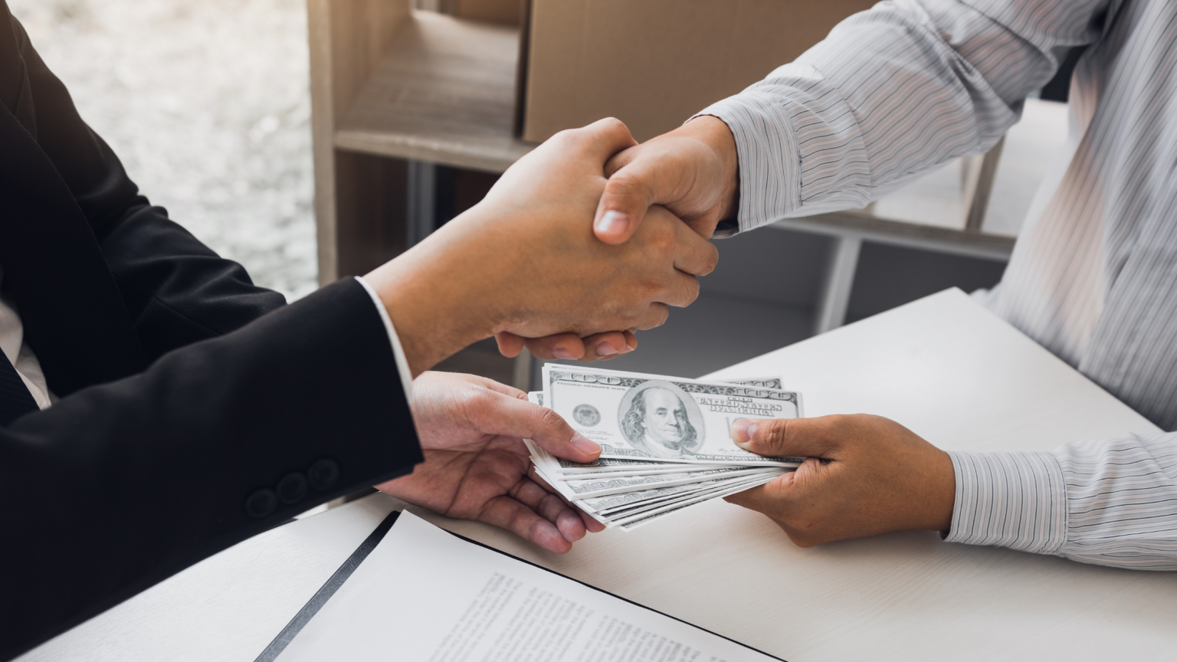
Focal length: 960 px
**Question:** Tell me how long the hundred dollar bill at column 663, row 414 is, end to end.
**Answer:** 0.159 meters.

